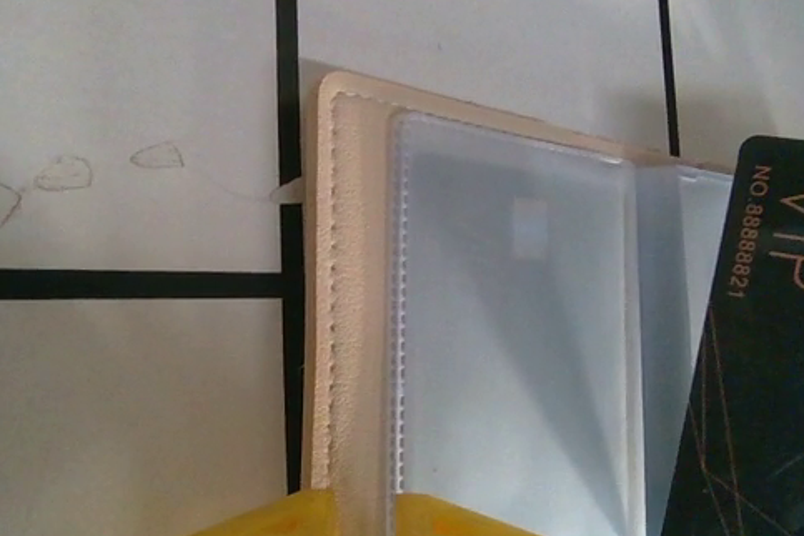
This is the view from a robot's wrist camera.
Which side of the black VIP card at (798, 382) is its far side from the gripper, right or left, as the camera sees it? -> right
Gust hitting the black VIP card at (798, 382) on its outward-facing side: would it move right or left in the photo? -> left
